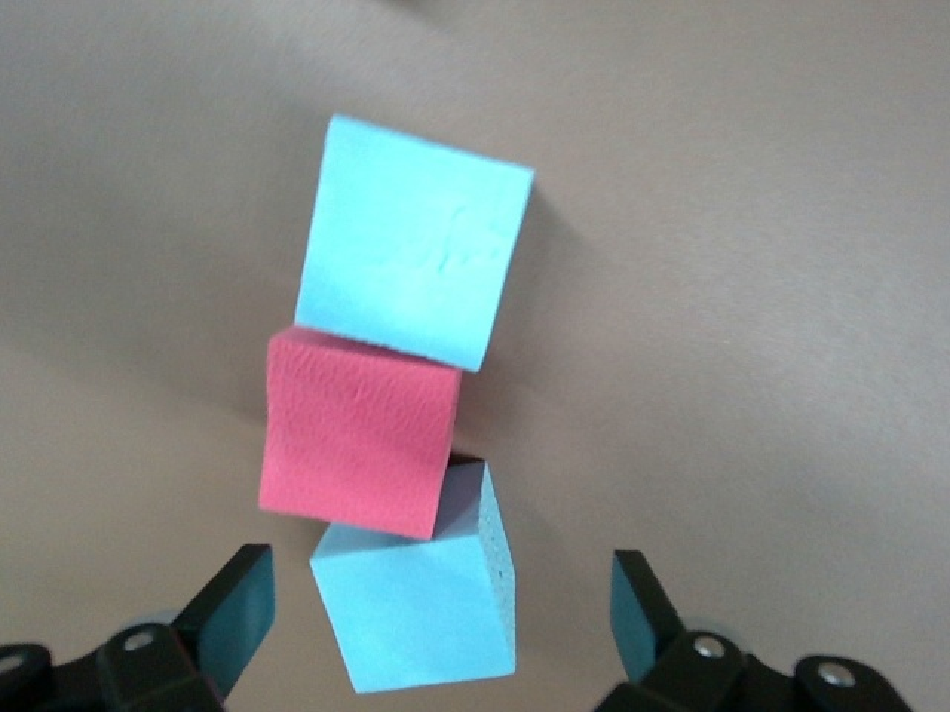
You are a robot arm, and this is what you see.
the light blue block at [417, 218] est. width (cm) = 5.8
